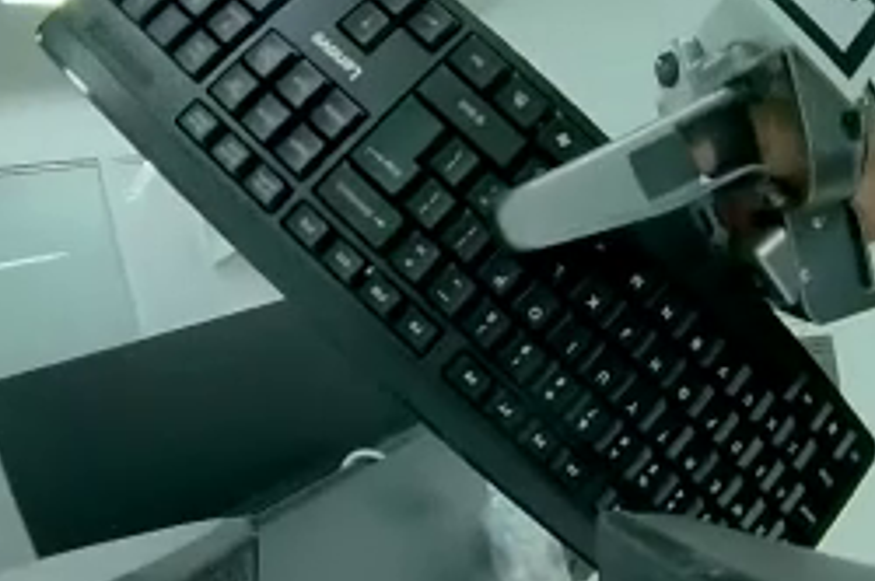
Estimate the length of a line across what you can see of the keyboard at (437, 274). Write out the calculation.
Real size ~ 13.6 cm
Edges: (351, 362), (586, 122)
Size in pixels = sqrt((586 - 351)**2 + (362 - 122)**2) = 336 px
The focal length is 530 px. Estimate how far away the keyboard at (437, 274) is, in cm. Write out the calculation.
Depth = focal length * real size / size in pixels = 530 * 13.6 / 336 = 21.5 cm
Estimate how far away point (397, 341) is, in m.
0.198
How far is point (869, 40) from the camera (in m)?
0.161
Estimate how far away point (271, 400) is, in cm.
65.0
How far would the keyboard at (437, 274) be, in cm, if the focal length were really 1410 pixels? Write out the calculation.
Depth = focal length * real size / size in pixels = 1410 * 13.6 / 336 = 57.1 cm
